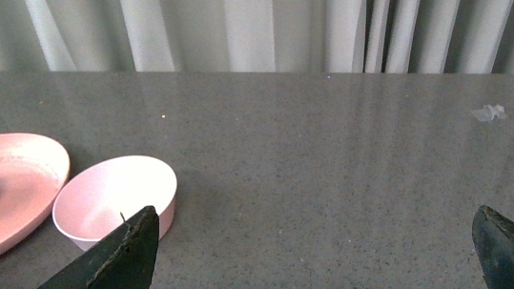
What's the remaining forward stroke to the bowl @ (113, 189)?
25.9 centimeters.
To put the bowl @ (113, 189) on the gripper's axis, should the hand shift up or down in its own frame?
Down.
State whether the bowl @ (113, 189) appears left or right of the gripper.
Left.
